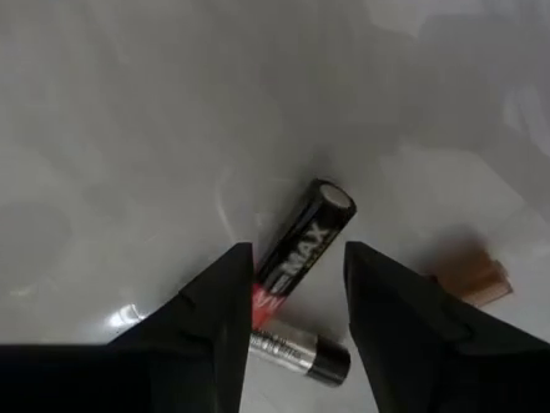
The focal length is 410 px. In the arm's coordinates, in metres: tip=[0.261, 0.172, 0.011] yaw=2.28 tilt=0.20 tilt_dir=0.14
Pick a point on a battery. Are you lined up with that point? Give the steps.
Battery: at (326, 208)
Spot straight below the gripper: (299, 241)
Offset right in the image: about 0.007 m
Offset up in the image: about 0.011 m
Image right, in the arm's axes = (cos(yaw), sin(yaw)) = (cos(2.28), sin(2.28)) = (-0.651, 0.759)
Image up, in the arm's axes = (-sin(yaw), cos(yaw)) = (-0.759, -0.651)
Move = offset right * image right + offset up * image up = 0.007 * (-0.651, 0.759) + 0.011 * (-0.759, -0.651) = (-0.013, -0.002) m
New position = tip + move = (0.261, 0.172) + (-0.013, -0.002) = (0.248, 0.170) m
Distance to move = sqrt((-0.013)^2 + (-0.002)^2) = 0.013 m
Lined up (within 0.02 m)? 0.013 < 0.02, so yes
